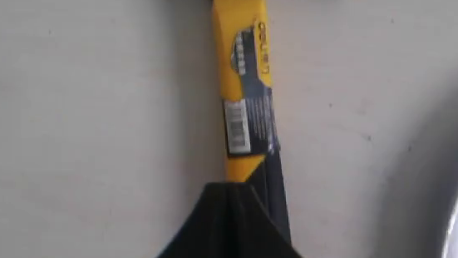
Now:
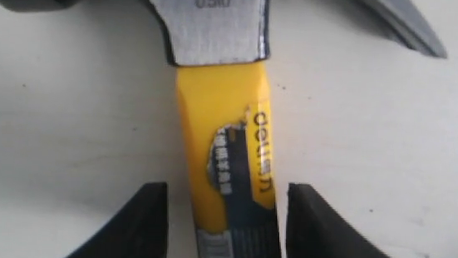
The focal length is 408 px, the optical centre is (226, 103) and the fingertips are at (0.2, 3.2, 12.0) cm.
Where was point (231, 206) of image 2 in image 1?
[245, 82]
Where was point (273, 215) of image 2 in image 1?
[270, 92]
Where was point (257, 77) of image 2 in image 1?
[259, 0]
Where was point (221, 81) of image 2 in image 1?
[239, 2]
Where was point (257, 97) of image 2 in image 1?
[259, 12]
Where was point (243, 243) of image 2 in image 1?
[252, 108]
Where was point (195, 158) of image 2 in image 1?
[224, 52]
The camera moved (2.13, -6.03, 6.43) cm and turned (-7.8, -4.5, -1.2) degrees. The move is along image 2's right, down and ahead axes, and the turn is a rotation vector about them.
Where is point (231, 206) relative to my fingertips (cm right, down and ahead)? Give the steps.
Match in image 1: (245, 82)
Lens distortion: small
Without the rotation = (245, 82) rotated by (7.8, 4.5, 1.2) degrees = (279, 26)
Disparity in y = 26 - 206 = -180 px
Pixels from centre = 26 - 103 = -77 px
Depth = (focal length · move down - pixels from centre · move ahead) / disparity = (408 · (-6.03) - (-77) · 6.43) / (-180) = (-2460.24 - (-495.11)) / (-180) = -1965.13 / (-180) = 10.9 cm
Right of the camera = (x - centre x) · depth / focal length = (231 - 226) · 10.9 / 408 = 0.1 cm
Down from the camera = (y - centre y) · depth / focal length = (206 - 103) · 10.9 / 408 = 2.8 cm
Offset = (right, down, depth) - fingertips = (0.1, 2.8, 10.9) - (0.2, 3.2, 12.0) = (-0.1, -0.4, -1.1) cm
Between the fingers? yes
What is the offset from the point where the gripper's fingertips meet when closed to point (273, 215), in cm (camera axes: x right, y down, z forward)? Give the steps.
Match in image 1: (270, 92)
Lens distortion: small
Without the rotation = (270, 92) rotated by (7.8, 4.5, 1.2) degrees = (304, 37)
Disparity in y = 37 - 215 = -178 px
Pixels from centre = 37 - 103 = -66 px
Depth = (focal length · move down - pixels from centre · move ahead) / disparity = (408 · (-6.03) - (-66) · 6.43) / (-178) = (-2460.24 - (-424.38)) / (-178) = -2035.86 / (-178) = 11.4 cm
Right of the camera = (x - centre x) · depth / focal length = (273 - 226) · 11.4 / 408 = 1.3 cm
Down from the camera = (y - centre y) · depth / focal length = (215 - 103) · 11.4 / 408 = 3.1 cm
Offset = (right, down, depth) - fingertips = (1.3, 3.1, 11.4) - (0.2, 3.2, 12.0) = (1.1, -0.1, -0.6) cm
Between the fingers? yes
